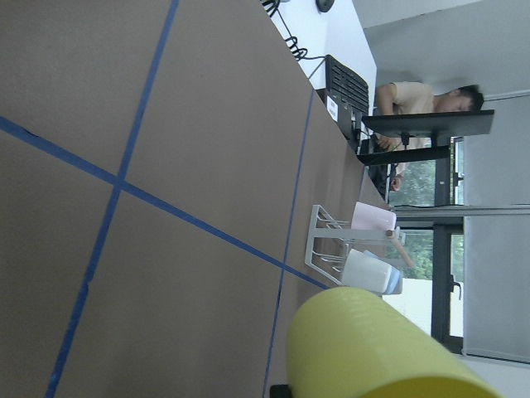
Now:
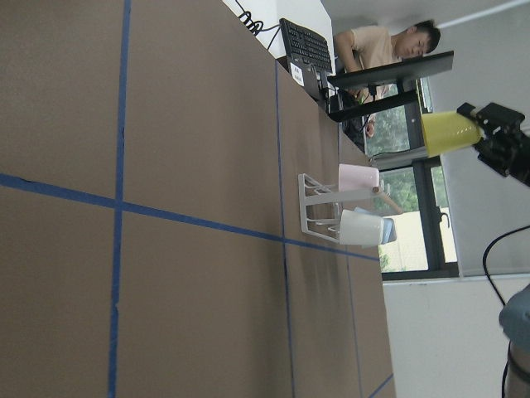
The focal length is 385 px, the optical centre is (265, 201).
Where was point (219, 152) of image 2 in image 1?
[235, 160]
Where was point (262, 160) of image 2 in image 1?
[278, 180]
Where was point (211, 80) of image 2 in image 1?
[243, 89]
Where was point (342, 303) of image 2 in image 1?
hidden
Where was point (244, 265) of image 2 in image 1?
[236, 280]
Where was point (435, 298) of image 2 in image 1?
hidden
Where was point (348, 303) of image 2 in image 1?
hidden
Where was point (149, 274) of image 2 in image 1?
[133, 262]
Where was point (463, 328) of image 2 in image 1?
out of view
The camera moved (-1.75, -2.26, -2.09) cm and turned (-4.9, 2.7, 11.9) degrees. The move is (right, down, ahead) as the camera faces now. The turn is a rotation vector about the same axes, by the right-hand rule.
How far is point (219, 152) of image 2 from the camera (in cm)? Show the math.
Same point in image 1: (235, 160)
Lens distortion: small
Corrected for the turn = (235, 160) rotated by (4.9, -2.7, -11.9) degrees = (205, 135)
Parallax in y = 135 - 152 = -17 px
Pixels from centre = 135 - 201 = -66 px
Depth = (focal length * move down - pixels from centre * move ahead) / parallax = (385 * (-2.26) - (-66) * (-2.09)) / (-17) = (-870.1 - 137.94) / (-17) = -1008.04 / (-17) = 59.3 cm
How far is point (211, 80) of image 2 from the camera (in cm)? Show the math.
Same point in image 1: (243, 89)
Lens distortion: small
Corrected for the turn = (243, 89) rotated by (4.9, -2.7, -11.9) degrees = (197, 61)
Parallax in y = 61 - 80 = -19 px
Pixels from centre = 61 - 201 = -140 px
Depth = (focal length * move down - pixels from centre * move ahead) / parallax = (385 * (-2.26) - (-140) * (-2.09)) / (-19) = (-870.1 - 292.6) / (-19) = -1162.7 / (-19) = 61.2 cm
